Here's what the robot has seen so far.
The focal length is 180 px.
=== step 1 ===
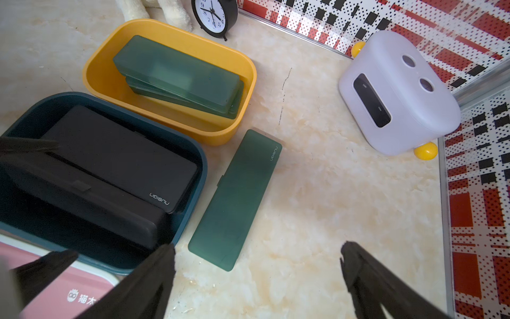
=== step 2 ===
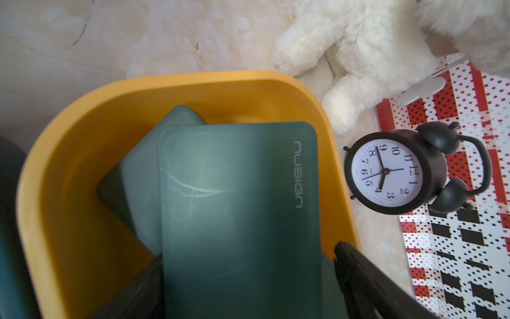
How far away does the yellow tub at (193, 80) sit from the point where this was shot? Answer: 0.10 meters
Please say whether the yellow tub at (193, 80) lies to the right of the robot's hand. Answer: no
